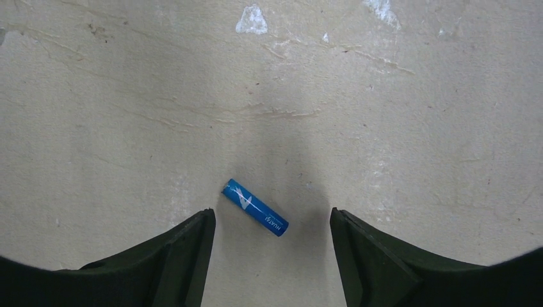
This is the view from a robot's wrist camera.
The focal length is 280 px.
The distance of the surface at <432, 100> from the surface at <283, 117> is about 9 cm.
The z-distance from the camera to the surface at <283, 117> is 16 cm.
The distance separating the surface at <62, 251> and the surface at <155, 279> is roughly 14 cm.
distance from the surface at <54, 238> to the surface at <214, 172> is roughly 11 cm
